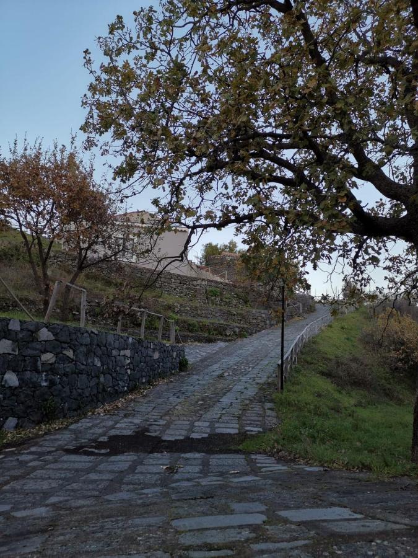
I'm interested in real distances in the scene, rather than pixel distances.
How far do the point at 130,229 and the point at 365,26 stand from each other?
12742 millimetres

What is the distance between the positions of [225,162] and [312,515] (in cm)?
519

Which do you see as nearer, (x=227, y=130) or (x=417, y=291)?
(x=227, y=130)

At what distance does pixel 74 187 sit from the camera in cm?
1452

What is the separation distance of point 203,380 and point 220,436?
230 inches

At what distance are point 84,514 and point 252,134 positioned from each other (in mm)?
5279

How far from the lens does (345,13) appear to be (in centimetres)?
629

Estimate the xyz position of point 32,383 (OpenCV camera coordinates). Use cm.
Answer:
(-282, 167, 694)

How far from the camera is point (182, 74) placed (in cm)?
678

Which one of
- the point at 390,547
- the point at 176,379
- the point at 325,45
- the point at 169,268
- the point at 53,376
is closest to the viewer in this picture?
the point at 390,547

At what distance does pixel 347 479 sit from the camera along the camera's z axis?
190 inches

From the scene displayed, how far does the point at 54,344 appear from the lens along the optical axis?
746cm

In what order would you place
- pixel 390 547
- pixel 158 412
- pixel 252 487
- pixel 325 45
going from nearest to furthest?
pixel 390 547, pixel 252 487, pixel 325 45, pixel 158 412

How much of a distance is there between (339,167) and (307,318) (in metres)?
32.4

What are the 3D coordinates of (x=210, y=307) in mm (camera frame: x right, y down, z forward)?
(76, 1778, 26844)

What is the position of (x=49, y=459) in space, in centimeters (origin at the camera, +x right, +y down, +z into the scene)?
(-206, 232, 559)

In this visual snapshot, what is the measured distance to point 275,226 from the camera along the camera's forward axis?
5.62 m

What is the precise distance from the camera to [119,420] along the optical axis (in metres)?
8.13

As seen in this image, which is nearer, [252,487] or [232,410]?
[252,487]

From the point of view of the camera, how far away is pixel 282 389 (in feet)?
38.2

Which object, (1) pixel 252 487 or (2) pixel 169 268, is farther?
(2) pixel 169 268

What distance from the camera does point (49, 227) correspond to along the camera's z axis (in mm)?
14492

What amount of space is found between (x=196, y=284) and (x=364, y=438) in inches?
874
